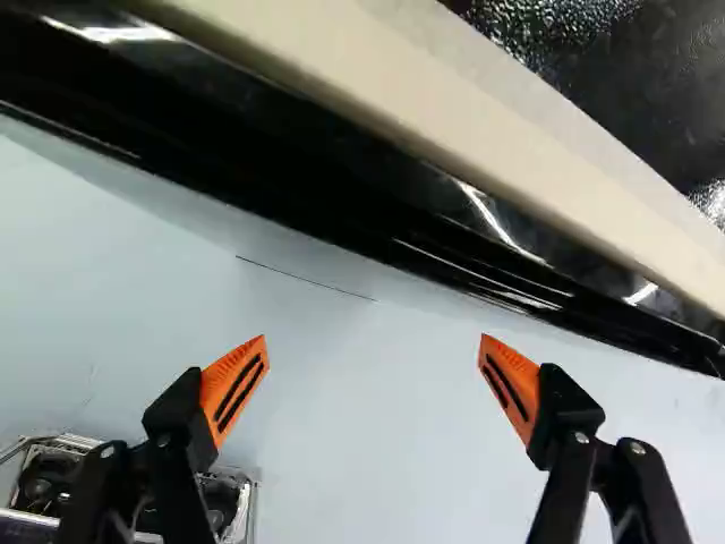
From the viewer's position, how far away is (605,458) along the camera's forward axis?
102 mm

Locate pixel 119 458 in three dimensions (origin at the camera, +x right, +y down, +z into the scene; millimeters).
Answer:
(-95, 66, 98)

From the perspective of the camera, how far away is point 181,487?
8.8 centimetres

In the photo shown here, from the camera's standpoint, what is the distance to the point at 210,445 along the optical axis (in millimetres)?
119

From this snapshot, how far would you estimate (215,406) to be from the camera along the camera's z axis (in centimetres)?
12.3

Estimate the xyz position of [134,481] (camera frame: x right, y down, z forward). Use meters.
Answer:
(-0.094, 0.078, 0.102)

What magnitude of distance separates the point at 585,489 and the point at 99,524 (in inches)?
6.07

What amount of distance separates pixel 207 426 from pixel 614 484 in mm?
168

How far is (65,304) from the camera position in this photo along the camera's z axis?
2.166 ft

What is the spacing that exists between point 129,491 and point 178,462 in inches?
1.18

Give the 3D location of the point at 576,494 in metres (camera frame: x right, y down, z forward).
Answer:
(0.066, 0.069, 0.086)

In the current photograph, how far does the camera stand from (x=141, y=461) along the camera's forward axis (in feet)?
0.333

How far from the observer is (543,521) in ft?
0.258

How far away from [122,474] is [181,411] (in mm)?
27

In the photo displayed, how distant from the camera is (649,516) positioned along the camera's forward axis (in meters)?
0.077

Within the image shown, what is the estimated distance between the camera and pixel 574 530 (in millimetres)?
75
